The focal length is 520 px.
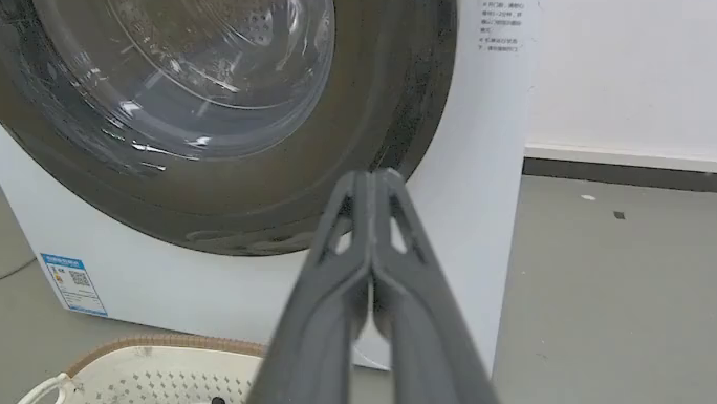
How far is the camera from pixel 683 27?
30.94 inches

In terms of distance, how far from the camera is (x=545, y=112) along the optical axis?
3.037ft

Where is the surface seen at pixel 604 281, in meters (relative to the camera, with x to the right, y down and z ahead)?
(0.374, 0.121, 0.790)

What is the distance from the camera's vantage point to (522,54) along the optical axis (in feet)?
1.241

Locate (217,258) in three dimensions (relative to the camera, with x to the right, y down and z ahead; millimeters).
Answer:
(-164, 65, 606)

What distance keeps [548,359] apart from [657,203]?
0.431 metres

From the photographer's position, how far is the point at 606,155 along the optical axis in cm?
94.0

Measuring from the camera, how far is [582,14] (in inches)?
31.99

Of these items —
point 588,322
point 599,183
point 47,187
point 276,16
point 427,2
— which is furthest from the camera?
point 599,183

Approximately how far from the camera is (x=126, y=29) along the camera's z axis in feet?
1.669

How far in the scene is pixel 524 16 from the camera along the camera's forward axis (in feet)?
1.188

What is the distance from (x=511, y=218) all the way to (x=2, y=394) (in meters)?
0.689

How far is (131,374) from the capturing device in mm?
573

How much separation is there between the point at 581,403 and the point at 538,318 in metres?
0.132

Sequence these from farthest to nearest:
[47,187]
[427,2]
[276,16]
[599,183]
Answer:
[599,183] > [47,187] > [276,16] > [427,2]

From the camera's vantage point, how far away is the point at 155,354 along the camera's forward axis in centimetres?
56.3

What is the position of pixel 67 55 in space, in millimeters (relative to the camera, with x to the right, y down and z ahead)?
(-292, -147, 504)

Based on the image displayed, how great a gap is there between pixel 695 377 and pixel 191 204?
0.643m

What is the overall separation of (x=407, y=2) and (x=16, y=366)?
2.400 ft

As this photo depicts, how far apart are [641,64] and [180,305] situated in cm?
80.5

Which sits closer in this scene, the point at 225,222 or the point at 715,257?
the point at 225,222

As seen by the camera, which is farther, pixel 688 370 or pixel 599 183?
pixel 599 183

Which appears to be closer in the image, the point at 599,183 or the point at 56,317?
the point at 56,317
